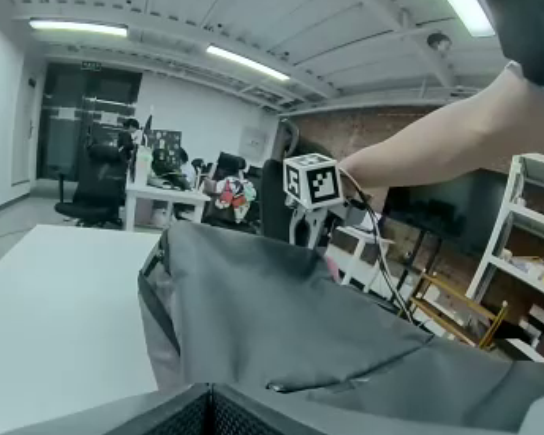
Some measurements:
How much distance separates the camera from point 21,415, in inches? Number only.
2.8
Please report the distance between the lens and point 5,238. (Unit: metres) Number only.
1.502
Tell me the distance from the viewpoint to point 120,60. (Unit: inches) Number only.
135.1
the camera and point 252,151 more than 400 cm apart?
Yes
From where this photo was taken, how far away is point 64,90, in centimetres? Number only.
331.2
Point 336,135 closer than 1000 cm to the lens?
Yes
